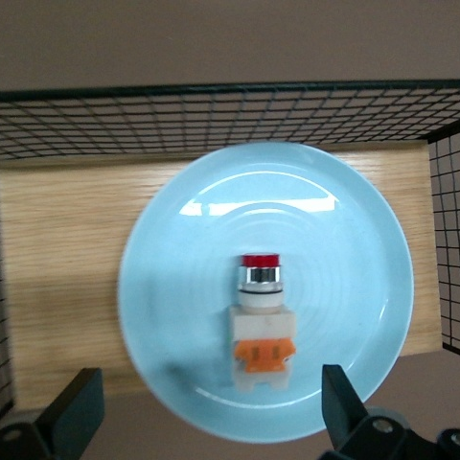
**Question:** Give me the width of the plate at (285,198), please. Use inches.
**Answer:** Just about 7 inches.

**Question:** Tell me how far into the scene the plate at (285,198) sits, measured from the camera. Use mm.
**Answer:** Looks like 248 millimeters.

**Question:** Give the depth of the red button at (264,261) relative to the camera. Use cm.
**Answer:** The red button at (264,261) sits about 24 centimeters away.

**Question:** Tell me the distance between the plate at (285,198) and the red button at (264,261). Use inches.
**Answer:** Roughly 2 inches in a straight line.

